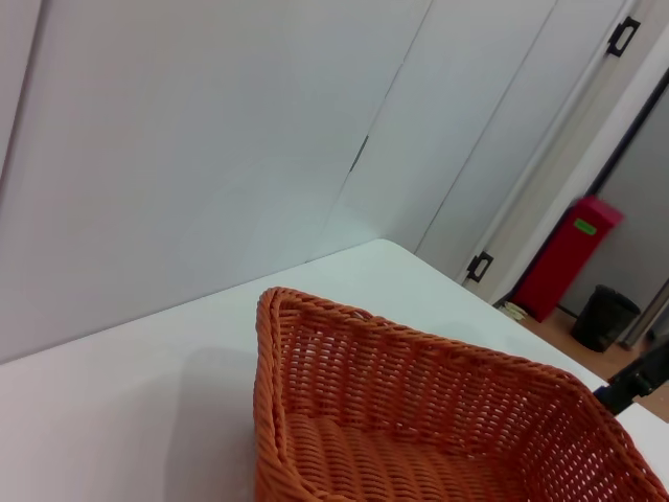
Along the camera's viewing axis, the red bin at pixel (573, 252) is 2.56 meters out.
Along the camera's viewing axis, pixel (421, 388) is 0.54 meters out.
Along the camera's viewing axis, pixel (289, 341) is 0.50 meters out.
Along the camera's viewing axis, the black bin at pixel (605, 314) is 2.58 meters out.
